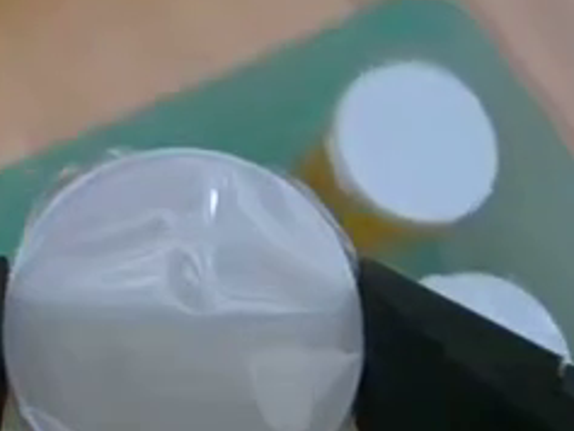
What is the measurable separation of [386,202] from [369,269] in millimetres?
112

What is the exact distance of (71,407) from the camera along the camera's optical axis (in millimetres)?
89

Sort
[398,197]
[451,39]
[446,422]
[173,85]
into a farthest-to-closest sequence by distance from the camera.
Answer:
1. [451,39]
2. [173,85]
3. [398,197]
4. [446,422]

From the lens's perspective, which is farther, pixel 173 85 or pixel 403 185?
pixel 173 85

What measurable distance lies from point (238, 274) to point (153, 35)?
0.713 ft

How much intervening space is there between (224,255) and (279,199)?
1.2 cm

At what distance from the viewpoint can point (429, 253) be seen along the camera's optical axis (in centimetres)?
29.5

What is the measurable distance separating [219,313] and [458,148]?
0.149 meters

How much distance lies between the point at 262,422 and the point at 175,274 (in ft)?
0.064

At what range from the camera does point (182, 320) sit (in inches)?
3.59

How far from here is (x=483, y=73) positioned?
0.331 metres

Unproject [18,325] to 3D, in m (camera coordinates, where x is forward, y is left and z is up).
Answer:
(0.090, 0.032, -0.013)

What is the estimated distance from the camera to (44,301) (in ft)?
0.294

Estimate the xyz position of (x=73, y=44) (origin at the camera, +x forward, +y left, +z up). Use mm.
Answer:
(282, 80, 64)

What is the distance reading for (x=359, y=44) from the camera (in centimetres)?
32.0

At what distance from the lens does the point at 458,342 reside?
8.9cm

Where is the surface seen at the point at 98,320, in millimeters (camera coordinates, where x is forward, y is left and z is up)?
(90, 22, -13)

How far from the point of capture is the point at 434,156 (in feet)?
0.742

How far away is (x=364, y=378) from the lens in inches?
3.87

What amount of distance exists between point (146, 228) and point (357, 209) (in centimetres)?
13.1

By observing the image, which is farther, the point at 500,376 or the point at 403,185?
the point at 403,185

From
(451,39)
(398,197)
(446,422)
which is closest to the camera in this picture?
(446,422)
